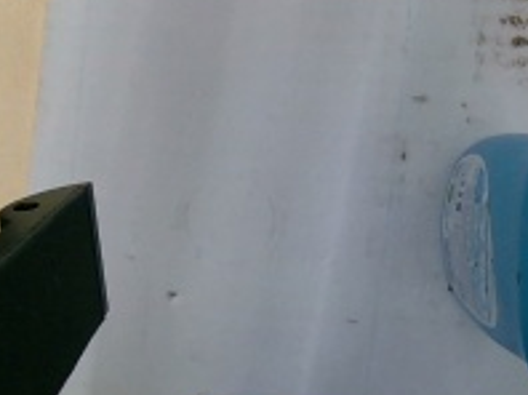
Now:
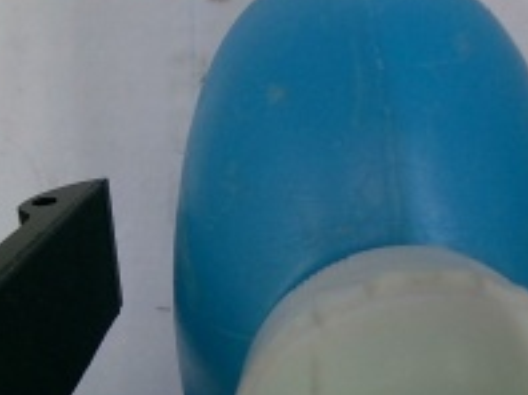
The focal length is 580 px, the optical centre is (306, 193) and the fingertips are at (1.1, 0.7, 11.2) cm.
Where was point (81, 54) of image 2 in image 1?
[317, 129]
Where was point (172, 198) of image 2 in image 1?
[371, 237]
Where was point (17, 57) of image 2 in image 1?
[271, 127]
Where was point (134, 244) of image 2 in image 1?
[336, 269]
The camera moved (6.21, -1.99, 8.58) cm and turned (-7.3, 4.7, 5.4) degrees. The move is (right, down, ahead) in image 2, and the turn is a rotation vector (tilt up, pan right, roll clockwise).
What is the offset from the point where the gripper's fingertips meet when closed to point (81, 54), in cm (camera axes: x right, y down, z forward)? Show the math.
In image 1: (317, 129)
Lens distortion: small
Without the rotation = (317, 129) rotated by (7.3, -4.7, -5.4) degrees = (259, 54)
Parallax in x = 259 - 81 = 178 px
Pixels from centre = 259 - 306 = -47 px
Depth = (focal length * move right - pixels from centre * move ahead) / parallax = (580 * 6.21 - (-47) * 8.58) / 178 = (3601.8 - (-403.26)) / 178 = 4005.06 / 178 = 22.5 cm
Right of the camera = (x - centre x) * depth / focal length = (81 - 306) * 22.5 / 580 = -8.7 cm
Down from the camera = (y - centre y) * depth / focal length = (54 - 193) * 22.5 / 580 = -5.4 cm
Offset = (right, down, depth) - fingertips = (-8.7, -5.4, 22.5) - (1.1, 0.7, 11.2) = (-9.8, -6.1, 11.3) cm
Would the fingertips close on that exact spot? no
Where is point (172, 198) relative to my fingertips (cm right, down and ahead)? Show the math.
In image 1: (371, 237)
Lens distortion: small
Without the rotation = (371, 237) rotated by (7.3, -4.7, -5.4) degrees = (323, 159)
Parallax in x = 323 - 172 = 151 px
Pixels from centre = 323 - 306 = 17 px
Depth = (focal length * move right - pixels from centre * move ahead) / parallax = (580 * 6.21 - 17 * 8.58) / 151 = (3601.8 - 145.86) / 151 = 3455.94 / 151 = 22.9 cm
Right of the camera = (x - centre x) * depth / focal length = (172 - 306) * 22.9 / 580 = -5.3 cm
Down from the camera = (y - centre y) * depth / focal length = (198 - 193) * 22.9 / 580 = 0.2 cm
Offset = (right, down, depth) - fingertips = (-5.3, 0.2, 22.9) - (1.1, 0.7, 11.2) = (-6.4, -0.5, 11.7) cm
Would the fingertips close on that exact spot? no
